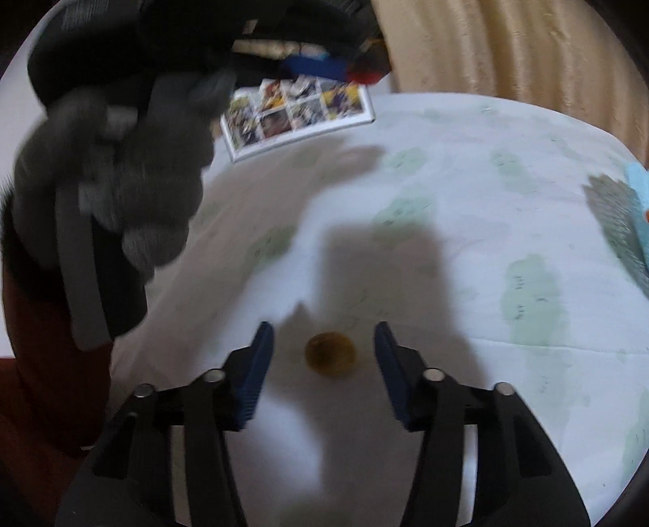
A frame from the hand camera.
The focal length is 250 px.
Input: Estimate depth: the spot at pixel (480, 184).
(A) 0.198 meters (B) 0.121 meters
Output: A
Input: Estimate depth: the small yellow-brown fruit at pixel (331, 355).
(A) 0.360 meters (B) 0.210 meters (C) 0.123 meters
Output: C
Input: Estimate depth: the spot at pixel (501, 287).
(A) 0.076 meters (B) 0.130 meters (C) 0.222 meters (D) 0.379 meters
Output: B
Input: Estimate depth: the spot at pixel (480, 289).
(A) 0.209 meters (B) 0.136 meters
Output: B
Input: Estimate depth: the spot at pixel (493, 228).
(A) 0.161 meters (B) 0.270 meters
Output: A
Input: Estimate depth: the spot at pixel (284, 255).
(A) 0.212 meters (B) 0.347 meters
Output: A
